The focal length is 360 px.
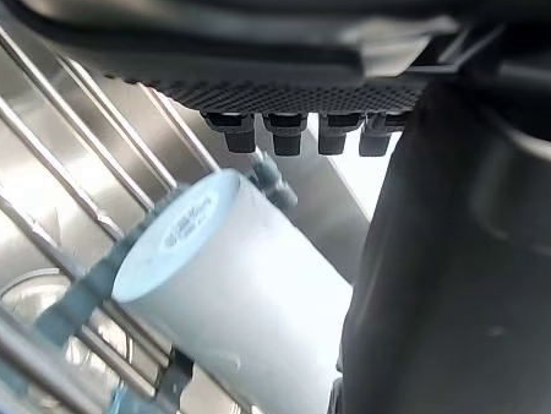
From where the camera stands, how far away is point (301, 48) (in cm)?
4.7

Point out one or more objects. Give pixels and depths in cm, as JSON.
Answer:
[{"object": "cup", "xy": [235, 311], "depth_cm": 13.3}]

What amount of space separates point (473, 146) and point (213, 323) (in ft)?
0.365

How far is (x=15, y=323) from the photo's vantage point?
0.116m

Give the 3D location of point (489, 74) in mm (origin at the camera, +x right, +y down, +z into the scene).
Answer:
(26, -16, 43)

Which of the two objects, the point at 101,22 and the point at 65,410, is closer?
the point at 101,22

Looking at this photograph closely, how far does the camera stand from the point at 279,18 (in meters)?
0.043

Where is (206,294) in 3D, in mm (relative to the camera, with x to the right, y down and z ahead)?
(-24, 31, 129)

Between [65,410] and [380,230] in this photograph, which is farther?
[65,410]

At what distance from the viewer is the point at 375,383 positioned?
5.9cm

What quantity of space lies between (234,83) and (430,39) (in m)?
0.032

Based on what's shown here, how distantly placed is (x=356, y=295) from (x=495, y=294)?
2.4 cm

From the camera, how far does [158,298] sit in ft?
0.414

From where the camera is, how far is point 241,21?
44mm

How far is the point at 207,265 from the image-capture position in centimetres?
12.7

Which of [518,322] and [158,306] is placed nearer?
[518,322]

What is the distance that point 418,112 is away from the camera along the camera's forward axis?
0.180 ft

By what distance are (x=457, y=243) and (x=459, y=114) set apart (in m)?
0.017
